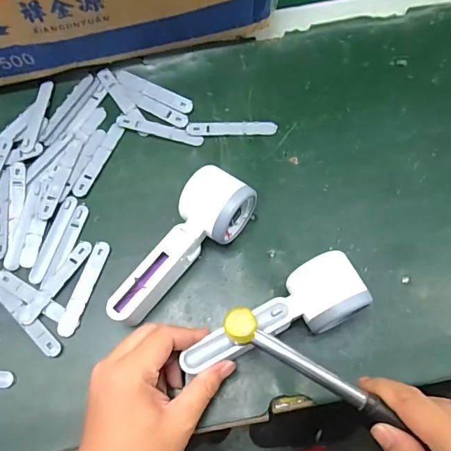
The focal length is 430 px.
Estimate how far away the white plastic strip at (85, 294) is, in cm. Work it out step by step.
Edge pixels: (106, 242), (62, 337)
True size ≈ 10.0 cm
Size in the image = √((106 - 62)² + (337 - 242)²) = 105 px
Depth = focal length · true size / size in the image = 430 · 10.0 / 105 = 41.0 cm
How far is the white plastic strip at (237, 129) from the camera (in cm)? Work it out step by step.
Edge pixels: (185, 129), (277, 128)
True size ≈ 9.9 cm
Size in the image = √((277 - 185)² + (129 - 128)²) = 92 px
Depth = focal length · true size / size in the image = 430 · 9.9 / 92 = 46.3 cm
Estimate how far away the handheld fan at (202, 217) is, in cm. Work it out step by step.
Edge pixels: (231, 175), (129, 327)
True size ≈ 16.8 cm
Size in the image = √((231 - 129)² + (327 - 175)²) = 183 px
Depth = focal length · true size / size in the image = 430 · 16.8 / 183 = 39.5 cm
